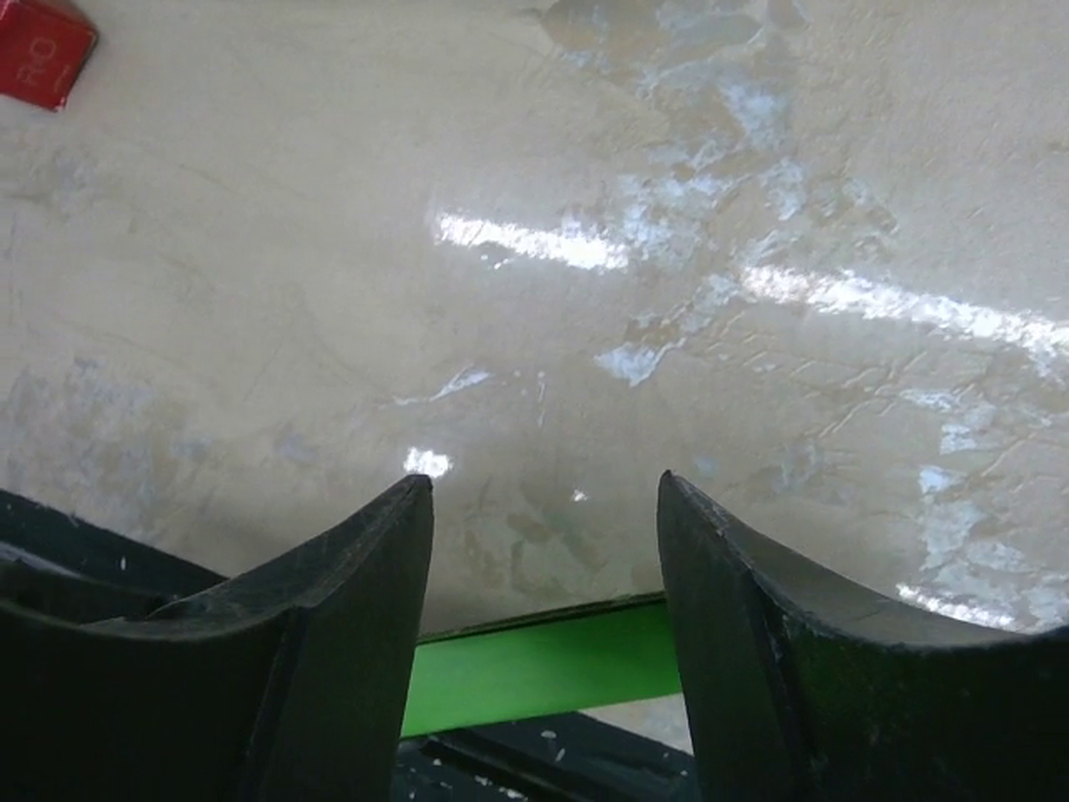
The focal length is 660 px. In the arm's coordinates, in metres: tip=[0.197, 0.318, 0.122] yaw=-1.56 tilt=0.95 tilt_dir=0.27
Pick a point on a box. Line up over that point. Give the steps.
Box: at (45, 37)
Where the gripper would land: (641, 466)
Error right in the picture ≈ -0.280 m
Error up in the picture ≈ 0.204 m
Picture right, in the arm's axes = (cos(yaw), sin(yaw)) = (cos(-1.56), sin(-1.56)) = (0.011, -1.000)
Picture up, in the arm's axes = (-sin(yaw), cos(yaw)) = (1.000, 0.011)
Move = error right × picture right + error up × picture up = -0.280 × (0.011, -1.000) + 0.204 × (1.000, 0.011) = (0.201, 0.282) m
Target = tip + move = (0.197, 0.318) + (0.201, 0.282) = (0.398, 0.600) m
Length of the move = √(0.201² + 0.282²) = 0.346 m
Lined up already (within 0.02 m)? 0.346 ≥ 0.02, so no
